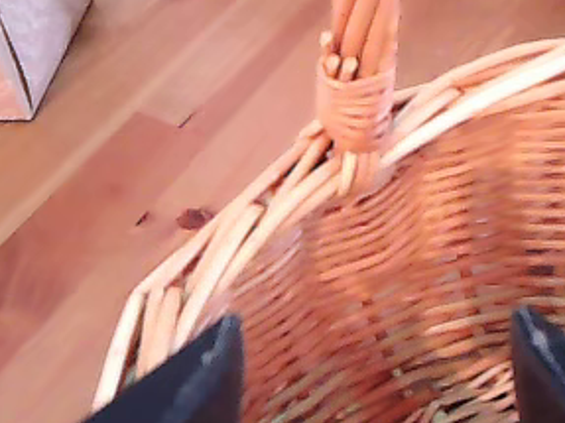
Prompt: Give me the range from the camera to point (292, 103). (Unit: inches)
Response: ~18.0in

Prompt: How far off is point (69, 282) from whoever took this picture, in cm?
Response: ~40.0cm

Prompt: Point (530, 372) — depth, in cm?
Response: ~11.7cm

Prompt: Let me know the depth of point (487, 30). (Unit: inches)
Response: ~18.3in

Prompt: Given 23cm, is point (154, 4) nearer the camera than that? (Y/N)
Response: N

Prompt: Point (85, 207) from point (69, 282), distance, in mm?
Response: ~46mm

